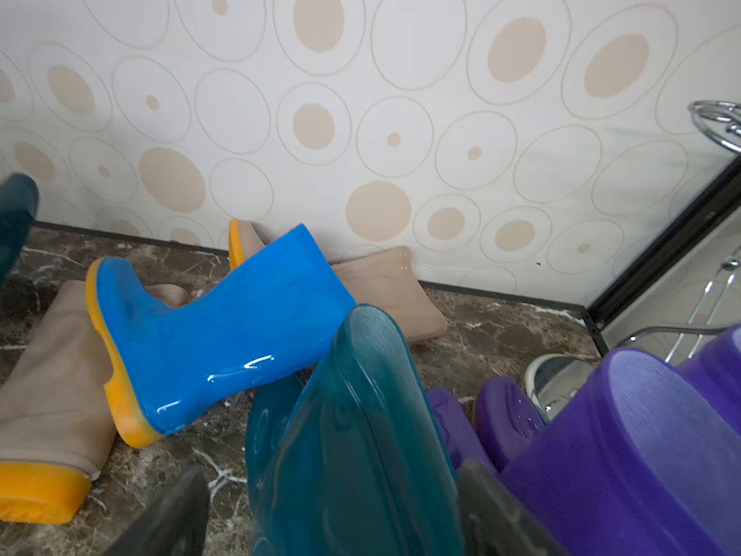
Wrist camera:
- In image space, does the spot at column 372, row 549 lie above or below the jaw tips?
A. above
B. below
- B
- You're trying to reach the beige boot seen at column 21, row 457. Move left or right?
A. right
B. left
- B
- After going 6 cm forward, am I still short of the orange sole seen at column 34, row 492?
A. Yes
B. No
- A
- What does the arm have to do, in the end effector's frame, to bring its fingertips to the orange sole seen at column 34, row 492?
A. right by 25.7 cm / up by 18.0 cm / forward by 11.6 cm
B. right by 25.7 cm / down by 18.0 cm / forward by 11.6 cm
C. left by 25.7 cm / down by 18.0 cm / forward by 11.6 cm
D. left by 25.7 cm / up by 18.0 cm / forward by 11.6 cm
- C
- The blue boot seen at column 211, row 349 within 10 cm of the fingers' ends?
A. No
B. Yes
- A
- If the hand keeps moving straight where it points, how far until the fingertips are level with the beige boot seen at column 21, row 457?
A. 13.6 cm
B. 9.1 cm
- A
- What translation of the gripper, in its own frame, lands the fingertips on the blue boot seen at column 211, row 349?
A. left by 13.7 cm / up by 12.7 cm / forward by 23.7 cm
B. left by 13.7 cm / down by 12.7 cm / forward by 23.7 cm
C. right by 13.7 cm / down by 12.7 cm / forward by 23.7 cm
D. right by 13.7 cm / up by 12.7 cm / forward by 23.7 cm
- B
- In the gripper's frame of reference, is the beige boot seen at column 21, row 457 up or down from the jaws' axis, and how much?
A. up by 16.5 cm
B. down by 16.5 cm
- B
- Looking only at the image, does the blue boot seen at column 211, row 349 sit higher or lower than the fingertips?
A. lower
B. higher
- B
